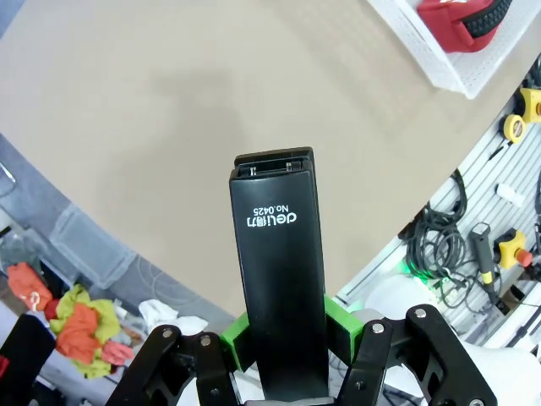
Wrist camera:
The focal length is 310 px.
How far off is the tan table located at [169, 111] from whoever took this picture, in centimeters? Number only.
31.5
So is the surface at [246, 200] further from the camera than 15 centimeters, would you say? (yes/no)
No
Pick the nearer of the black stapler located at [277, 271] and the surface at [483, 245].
black stapler located at [277, 271]
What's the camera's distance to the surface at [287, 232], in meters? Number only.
0.100
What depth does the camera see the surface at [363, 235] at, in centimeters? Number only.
40.9
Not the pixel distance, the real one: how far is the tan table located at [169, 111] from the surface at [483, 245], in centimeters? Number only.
68.5
